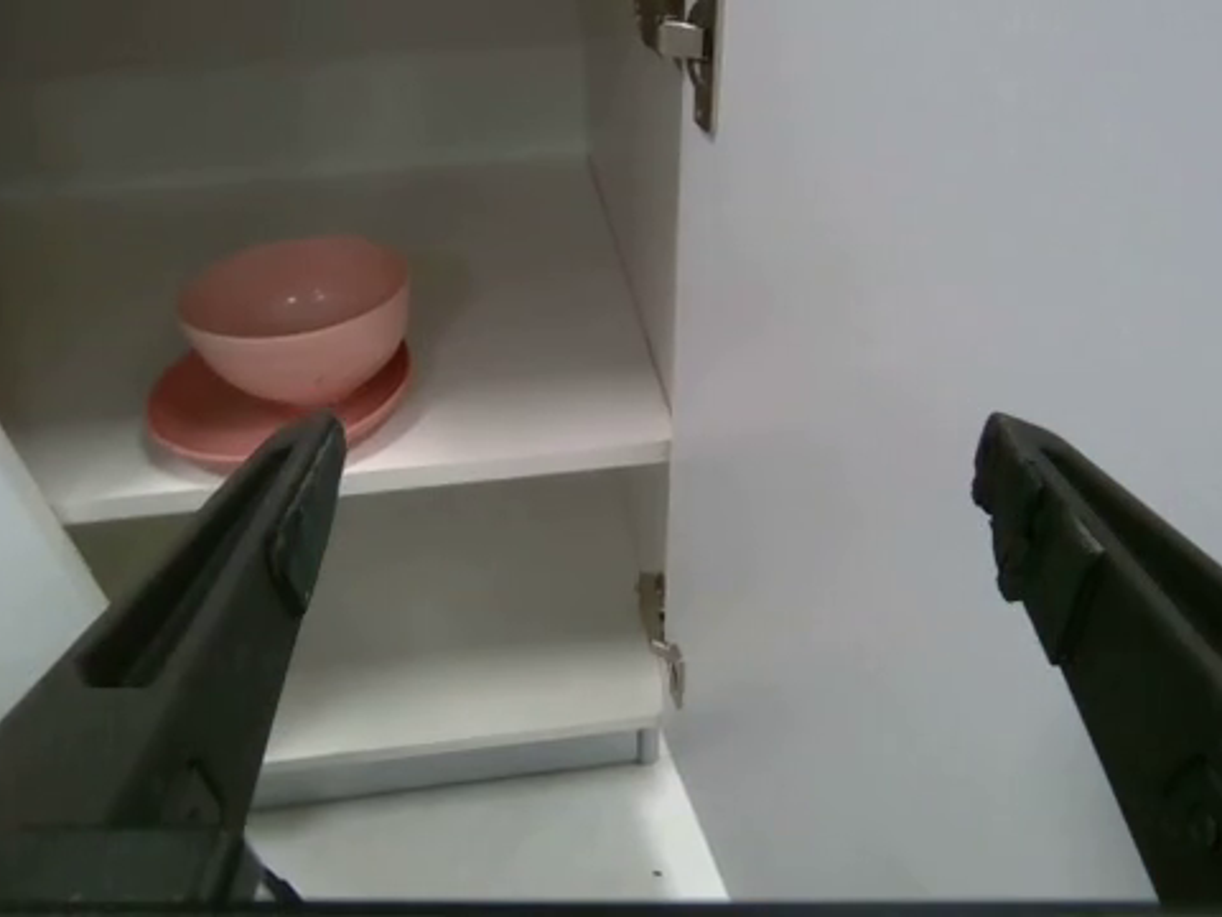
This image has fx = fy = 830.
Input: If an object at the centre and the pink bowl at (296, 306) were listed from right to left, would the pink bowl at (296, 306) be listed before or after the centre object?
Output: After.
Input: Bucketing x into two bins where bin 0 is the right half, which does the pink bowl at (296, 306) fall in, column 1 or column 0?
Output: Column 1.
